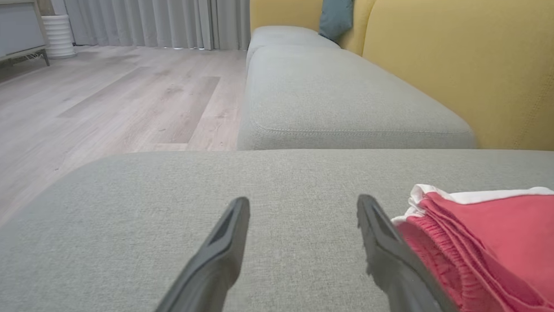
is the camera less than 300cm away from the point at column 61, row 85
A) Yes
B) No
A) Yes
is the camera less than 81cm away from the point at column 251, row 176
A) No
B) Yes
B) Yes
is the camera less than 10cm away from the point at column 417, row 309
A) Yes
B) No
A) Yes
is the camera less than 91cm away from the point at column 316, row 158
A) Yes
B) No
A) Yes
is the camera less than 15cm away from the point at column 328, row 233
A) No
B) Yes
A) No
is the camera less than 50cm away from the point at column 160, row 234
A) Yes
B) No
A) Yes
